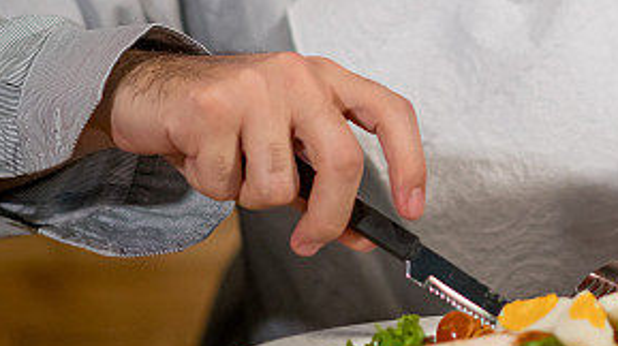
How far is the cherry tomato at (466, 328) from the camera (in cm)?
94.2
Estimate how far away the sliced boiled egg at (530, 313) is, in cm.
90.1
